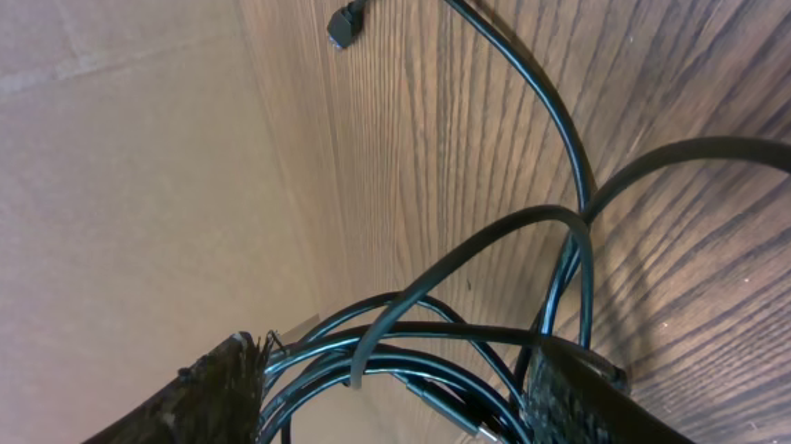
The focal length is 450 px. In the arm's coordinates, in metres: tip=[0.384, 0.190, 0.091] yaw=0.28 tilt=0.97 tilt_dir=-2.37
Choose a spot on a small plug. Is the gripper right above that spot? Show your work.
Small plug: pixel (345, 22)
Where the gripper would land: (663, 161)
Gap right in the image ≈ -0.175 m
Gap up in the image ≈ -0.023 m, after correcting for the viewing angle (in raw pixels, the point is above the landing spot)
Image right, in the arm's axes = (cos(yaw), sin(yaw)) = (cos(0.28), sin(0.28)) = (0.961, 0.276)
Image up, in the arm's axes = (-sin(yaw), cos(yaw)) = (-0.276, 0.961)
Move = gap right × image right + gap up × image up = -0.175 × (0.961, 0.276) + (-0.023) × (-0.276, 0.961) = (-0.162, -0.070) m
Goal = tip + move = (0.384, 0.190) + (-0.162, -0.070) = (0.222, 0.120) m
Length of the move = √((-0.162)² + (-0.070)²) = 0.176 m
Lined up (within 0.02 m)? 0.176 ≥ 0.02, so no
